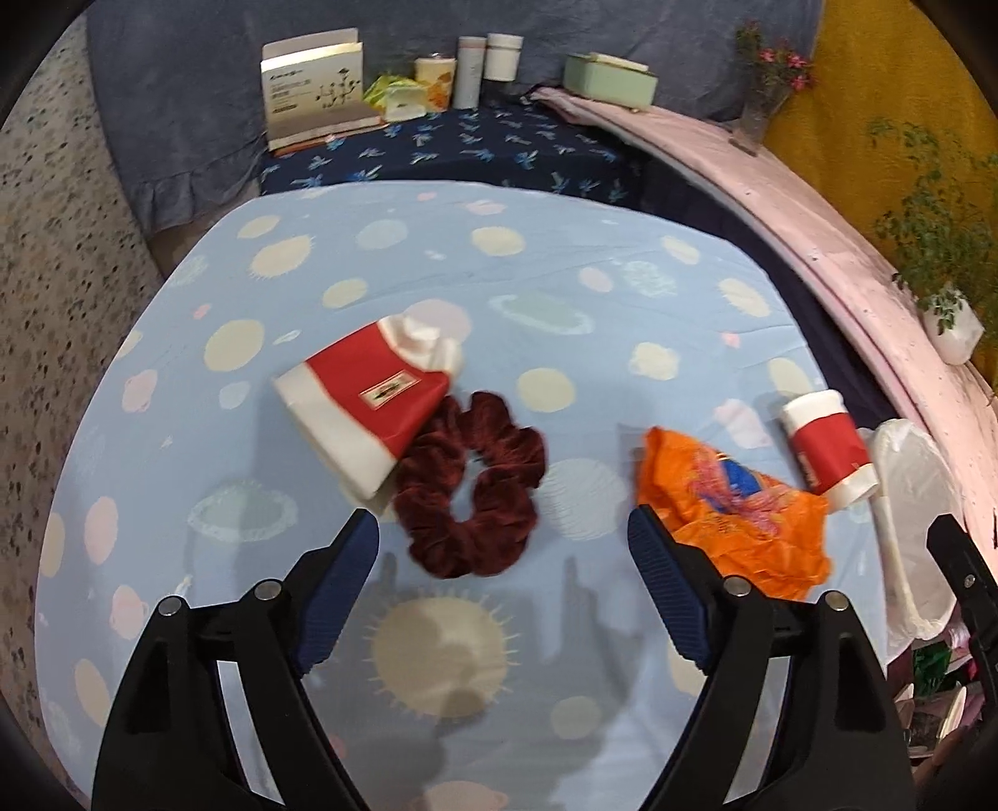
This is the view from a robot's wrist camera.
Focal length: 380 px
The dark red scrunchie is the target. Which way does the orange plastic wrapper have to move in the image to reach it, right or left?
left

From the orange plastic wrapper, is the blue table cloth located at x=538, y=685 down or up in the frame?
down

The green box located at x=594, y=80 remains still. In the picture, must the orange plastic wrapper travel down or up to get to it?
up

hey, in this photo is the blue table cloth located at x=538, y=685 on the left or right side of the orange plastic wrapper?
left

